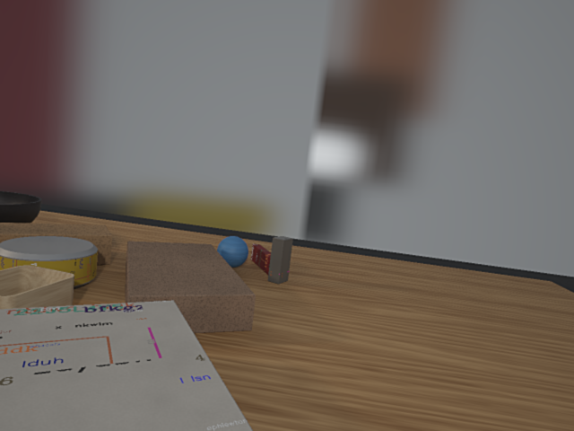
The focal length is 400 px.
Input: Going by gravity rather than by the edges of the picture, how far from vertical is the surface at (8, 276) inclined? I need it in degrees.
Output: 0°
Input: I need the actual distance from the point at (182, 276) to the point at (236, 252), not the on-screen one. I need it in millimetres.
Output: 147 millimetres
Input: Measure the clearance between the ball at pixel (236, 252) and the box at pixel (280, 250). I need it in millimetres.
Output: 45 millimetres
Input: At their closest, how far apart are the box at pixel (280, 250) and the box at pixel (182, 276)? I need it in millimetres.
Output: 59 millimetres
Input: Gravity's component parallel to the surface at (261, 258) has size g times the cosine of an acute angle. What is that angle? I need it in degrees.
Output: 1°
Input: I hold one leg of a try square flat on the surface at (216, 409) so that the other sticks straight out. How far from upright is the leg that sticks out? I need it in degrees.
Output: 0°
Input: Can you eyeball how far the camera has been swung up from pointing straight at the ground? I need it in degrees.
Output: 83°
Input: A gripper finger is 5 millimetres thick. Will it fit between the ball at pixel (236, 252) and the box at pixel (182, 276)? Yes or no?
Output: yes
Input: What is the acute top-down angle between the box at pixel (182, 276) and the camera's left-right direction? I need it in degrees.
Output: 68°
